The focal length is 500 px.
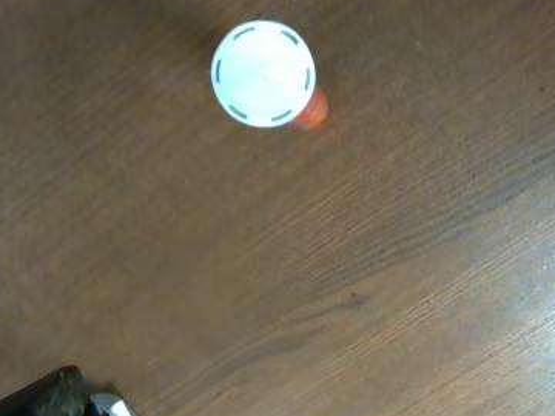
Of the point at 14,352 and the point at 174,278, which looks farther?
the point at 14,352

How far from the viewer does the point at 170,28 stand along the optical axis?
1.010ft

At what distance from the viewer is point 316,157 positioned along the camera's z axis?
0.304m

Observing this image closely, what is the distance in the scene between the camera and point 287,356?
0.324m

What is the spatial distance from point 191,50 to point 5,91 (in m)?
0.122

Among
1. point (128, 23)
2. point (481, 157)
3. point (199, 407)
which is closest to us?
point (481, 157)

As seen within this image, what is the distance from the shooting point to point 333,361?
0.320 meters

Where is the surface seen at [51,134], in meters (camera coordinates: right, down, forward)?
(-0.140, -0.046, 0.329)

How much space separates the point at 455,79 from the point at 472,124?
28 millimetres

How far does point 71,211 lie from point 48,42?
0.345ft

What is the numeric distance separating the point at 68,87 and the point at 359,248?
206 mm

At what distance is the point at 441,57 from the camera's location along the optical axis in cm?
28.5

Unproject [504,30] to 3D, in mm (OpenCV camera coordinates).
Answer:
(132, -103, 277)

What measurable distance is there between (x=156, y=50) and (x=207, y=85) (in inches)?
1.47

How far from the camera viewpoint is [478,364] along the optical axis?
306 millimetres

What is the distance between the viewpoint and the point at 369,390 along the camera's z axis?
319 millimetres

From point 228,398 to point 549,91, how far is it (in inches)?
10.95

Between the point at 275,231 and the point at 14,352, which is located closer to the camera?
the point at 275,231

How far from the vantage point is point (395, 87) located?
291 mm

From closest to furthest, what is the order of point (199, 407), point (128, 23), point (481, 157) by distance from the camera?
point (481, 157) → point (128, 23) → point (199, 407)

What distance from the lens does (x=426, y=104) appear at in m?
0.290

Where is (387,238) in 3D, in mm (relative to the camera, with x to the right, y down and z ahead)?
(68, 19, 304)

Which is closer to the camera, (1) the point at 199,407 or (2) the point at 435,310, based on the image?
(2) the point at 435,310
